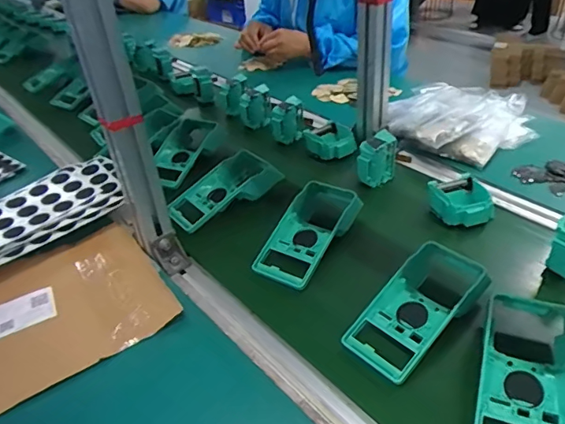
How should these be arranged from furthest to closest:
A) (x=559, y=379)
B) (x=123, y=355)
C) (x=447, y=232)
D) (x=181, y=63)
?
(x=181, y=63), (x=447, y=232), (x=123, y=355), (x=559, y=379)

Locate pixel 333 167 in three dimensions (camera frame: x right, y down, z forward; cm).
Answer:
(9.4, -8.2, 88.4)

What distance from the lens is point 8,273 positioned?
25.60 inches

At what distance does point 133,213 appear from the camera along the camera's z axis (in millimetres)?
741

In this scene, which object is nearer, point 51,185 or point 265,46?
point 51,185

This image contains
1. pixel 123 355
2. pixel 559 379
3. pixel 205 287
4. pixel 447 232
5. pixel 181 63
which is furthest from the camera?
pixel 181 63

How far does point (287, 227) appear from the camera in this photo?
691 millimetres

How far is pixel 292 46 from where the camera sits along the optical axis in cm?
151.3

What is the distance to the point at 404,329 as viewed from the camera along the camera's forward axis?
1.758 feet

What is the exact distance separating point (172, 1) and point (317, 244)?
2.08 m

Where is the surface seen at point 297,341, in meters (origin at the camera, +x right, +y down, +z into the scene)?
(0.024, 0.206, 0.763)

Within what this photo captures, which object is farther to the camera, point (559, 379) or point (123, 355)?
point (123, 355)

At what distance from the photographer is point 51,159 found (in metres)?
1.19

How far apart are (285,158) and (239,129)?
14.6 cm

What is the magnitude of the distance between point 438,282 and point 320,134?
0.41m

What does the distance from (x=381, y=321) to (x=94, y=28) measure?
434 millimetres

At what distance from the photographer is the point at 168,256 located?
65.9 centimetres

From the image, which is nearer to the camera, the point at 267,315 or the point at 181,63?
the point at 267,315

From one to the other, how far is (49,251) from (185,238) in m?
0.19

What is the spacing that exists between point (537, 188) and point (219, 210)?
1.675ft

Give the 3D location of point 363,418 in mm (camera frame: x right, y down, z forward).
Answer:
(81, 206, 480)

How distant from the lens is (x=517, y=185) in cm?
78.2

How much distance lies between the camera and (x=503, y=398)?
455mm
